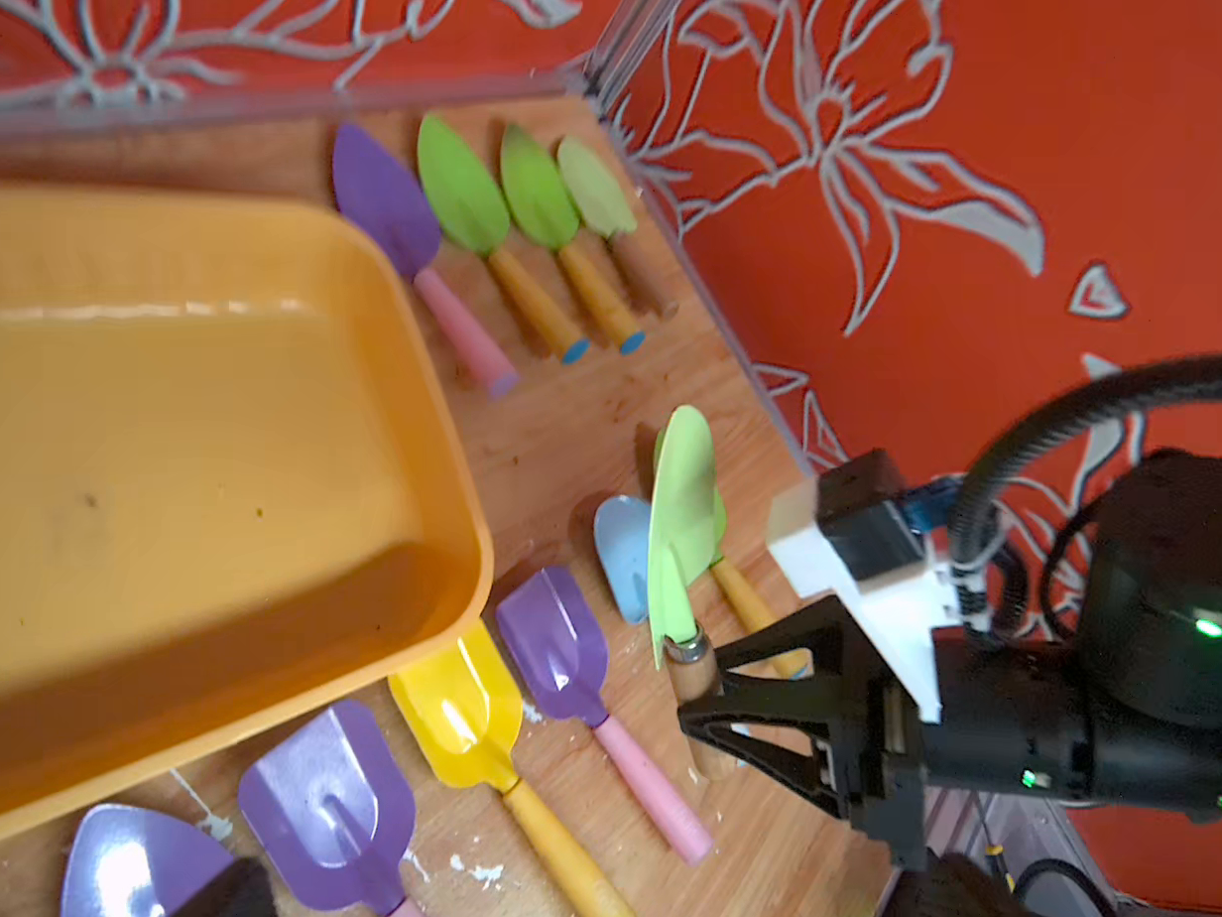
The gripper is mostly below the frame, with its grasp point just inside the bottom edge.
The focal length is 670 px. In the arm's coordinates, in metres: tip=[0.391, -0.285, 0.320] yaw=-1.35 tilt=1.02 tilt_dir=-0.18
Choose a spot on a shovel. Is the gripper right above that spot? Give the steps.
Shovel: pixel (327, 800)
Going straight down, the gripper lands at: (266, 852)
Error right in the picture ≈ 0.022 m
Error up in the picture ≈ 0.023 m
Picture right, in the arm's axes = (cos(yaw), sin(yaw)) = (cos(-1.35), sin(-1.35)) = (0.219, -0.976)
Picture up, in the arm's axes = (-sin(yaw), cos(yaw)) = (0.976, 0.219)
Move = error right × picture right + error up × picture up = 0.022 × (0.219, -0.976) + 0.023 × (0.976, 0.219) = (0.027, -0.016) m
New position = tip + move = (0.391, -0.285) + (0.027, -0.016) = (0.418, -0.301) m
Distance to move = √(0.027² + (-0.016)²) = 0.031 m
Lined up (within 0.02 m)? 0.031 ≥ 0.02, so no
